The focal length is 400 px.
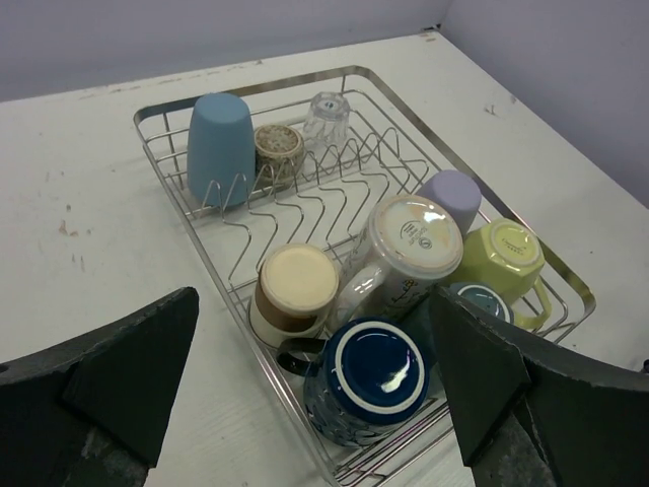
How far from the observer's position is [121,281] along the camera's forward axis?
0.406m

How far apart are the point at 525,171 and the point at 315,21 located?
1.510 feet

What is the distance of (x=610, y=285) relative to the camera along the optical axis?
21.48 inches

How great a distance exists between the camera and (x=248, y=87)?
1.491 ft

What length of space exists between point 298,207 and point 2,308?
32.1 cm

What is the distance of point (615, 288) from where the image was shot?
21.43 inches

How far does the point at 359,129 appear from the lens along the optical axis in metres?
0.627

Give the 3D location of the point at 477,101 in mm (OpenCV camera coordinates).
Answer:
(276, -273, 741)

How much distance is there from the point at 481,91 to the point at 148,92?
597 mm

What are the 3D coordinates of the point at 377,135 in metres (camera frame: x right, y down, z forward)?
(0.072, -0.172, 0.611)

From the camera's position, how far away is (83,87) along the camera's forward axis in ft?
1.915

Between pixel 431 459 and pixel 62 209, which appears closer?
pixel 431 459

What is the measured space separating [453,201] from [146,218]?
0.339 m

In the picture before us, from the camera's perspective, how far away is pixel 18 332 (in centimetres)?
35.9

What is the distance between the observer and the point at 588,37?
2.265ft

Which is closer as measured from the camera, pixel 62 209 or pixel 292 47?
pixel 62 209

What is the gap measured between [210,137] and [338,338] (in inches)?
9.08

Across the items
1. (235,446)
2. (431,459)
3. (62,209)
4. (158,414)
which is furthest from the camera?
(62,209)

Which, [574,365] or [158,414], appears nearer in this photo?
[574,365]

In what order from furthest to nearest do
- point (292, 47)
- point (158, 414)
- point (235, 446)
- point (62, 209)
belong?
point (292, 47), point (62, 209), point (235, 446), point (158, 414)

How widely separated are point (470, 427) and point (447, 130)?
0.637 m

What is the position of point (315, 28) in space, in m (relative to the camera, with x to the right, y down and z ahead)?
(-0.028, -0.406, 0.733)

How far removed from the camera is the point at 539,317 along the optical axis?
15.88 inches
